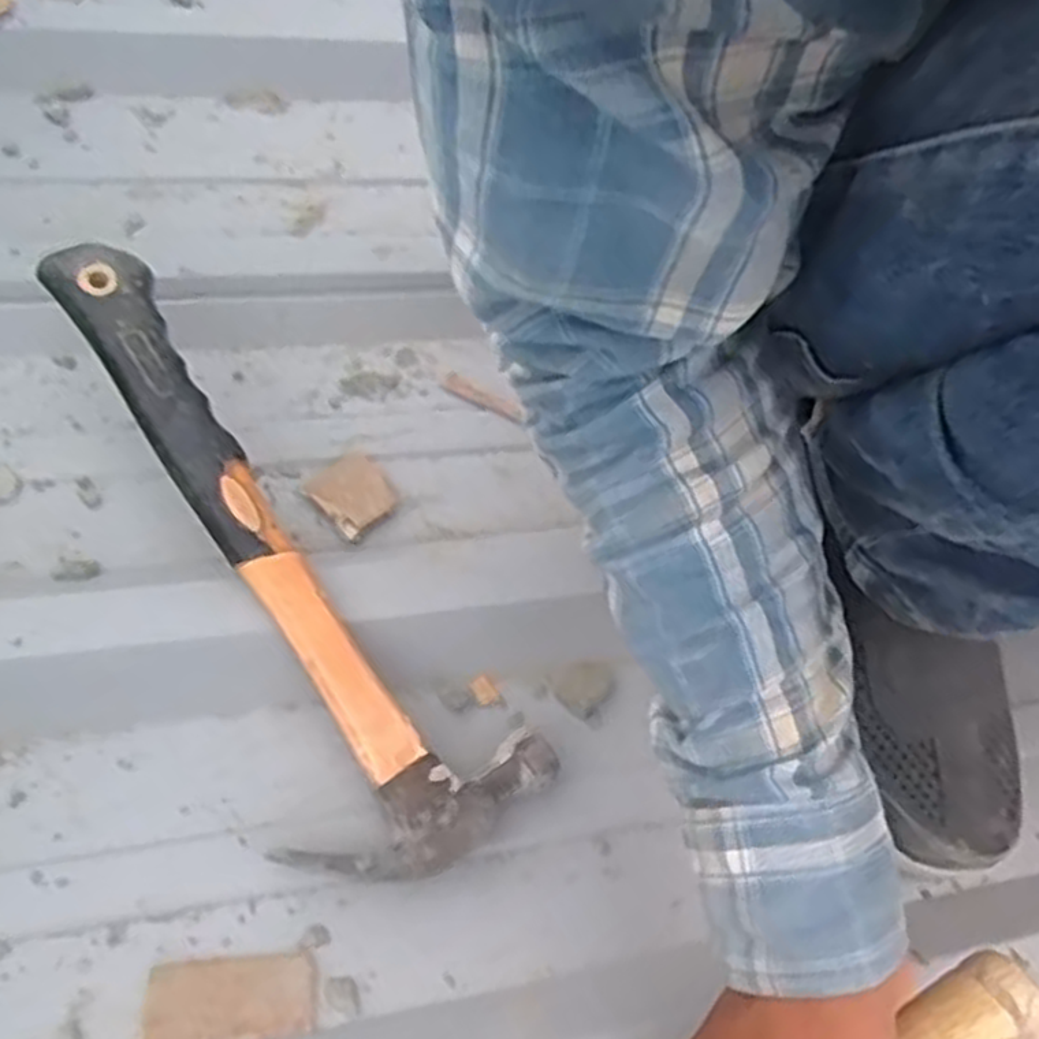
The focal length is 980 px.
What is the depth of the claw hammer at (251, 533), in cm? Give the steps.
Edge pixels: (39, 266), (498, 815)
Physical size across the view ≈ 31.9 cm
Size in the image = √((498 − 39)² + (815 − 266)²) = 716 px
Distance from the camera = focal length × physical size / size in the image = 980 × 31.9 / 716 = 43.7 cm
